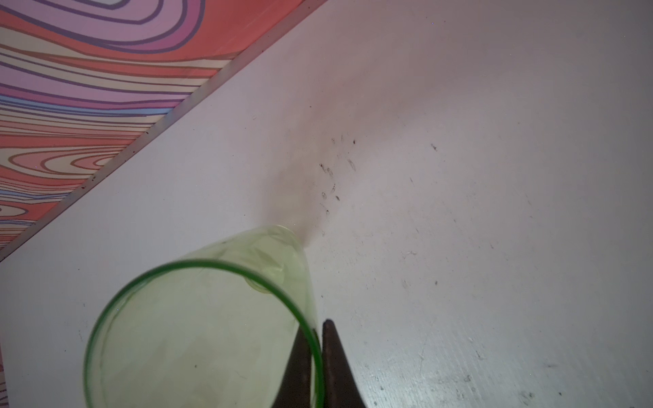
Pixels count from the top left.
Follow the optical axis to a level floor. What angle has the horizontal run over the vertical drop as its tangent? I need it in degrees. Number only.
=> 18
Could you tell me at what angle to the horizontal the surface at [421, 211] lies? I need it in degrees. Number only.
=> 0
